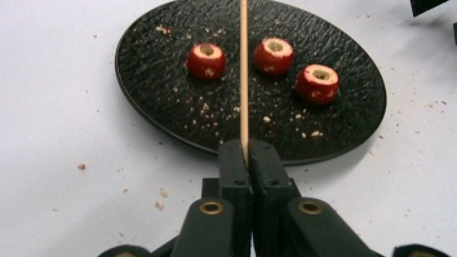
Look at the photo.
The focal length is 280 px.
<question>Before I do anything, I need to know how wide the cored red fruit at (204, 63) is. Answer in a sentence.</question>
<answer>That'd be about 2.8 centimetres.</answer>
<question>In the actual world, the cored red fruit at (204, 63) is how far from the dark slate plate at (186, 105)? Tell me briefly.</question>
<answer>Around 3.8 centimetres.</answer>
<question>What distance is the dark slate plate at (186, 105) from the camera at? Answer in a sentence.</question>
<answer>I'd estimate 19.3 centimetres.</answer>
